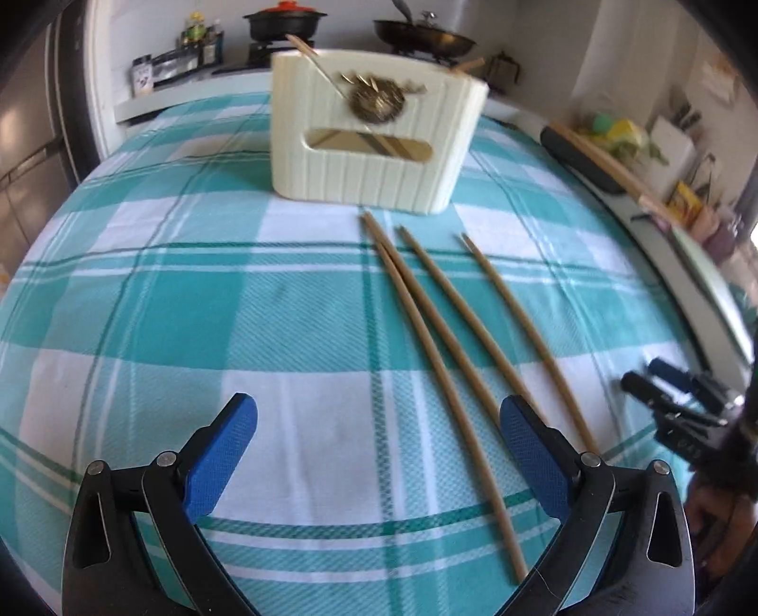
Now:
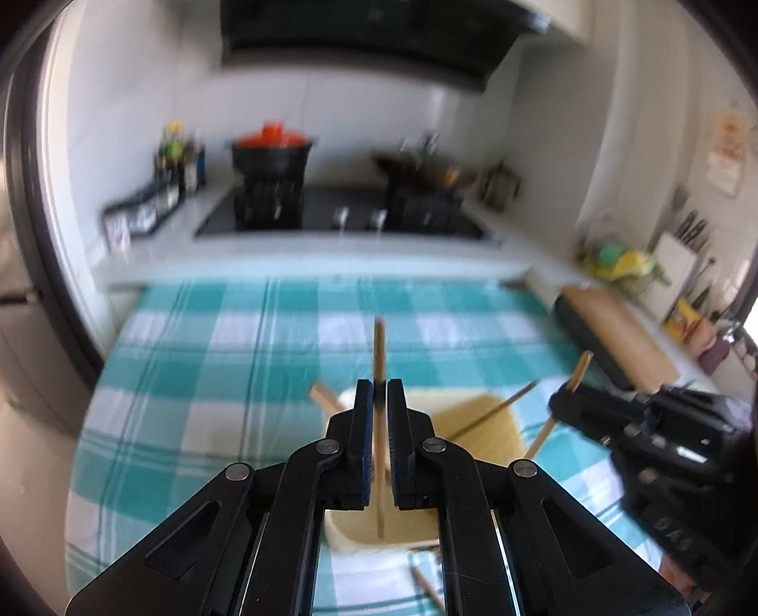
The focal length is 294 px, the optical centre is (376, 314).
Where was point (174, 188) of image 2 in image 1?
[194, 56]
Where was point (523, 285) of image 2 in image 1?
[514, 127]
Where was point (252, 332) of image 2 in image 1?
[251, 110]
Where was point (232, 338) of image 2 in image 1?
[233, 114]
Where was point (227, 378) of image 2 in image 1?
[222, 127]
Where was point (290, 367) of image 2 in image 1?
hidden
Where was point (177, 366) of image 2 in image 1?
[181, 130]
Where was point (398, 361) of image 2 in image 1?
hidden
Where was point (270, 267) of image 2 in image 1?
hidden
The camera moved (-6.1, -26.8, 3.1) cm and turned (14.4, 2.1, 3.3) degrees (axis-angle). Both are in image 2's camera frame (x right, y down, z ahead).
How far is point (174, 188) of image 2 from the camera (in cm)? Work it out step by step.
In image 1: (194, 56)
Lens distortion: too large to triangulate
Estimated depth ≈ 63.8 cm
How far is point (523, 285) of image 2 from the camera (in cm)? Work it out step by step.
In image 1: (514, 127)
Lens distortion: too large to triangulate
Estimated depth ≈ 67.0 cm
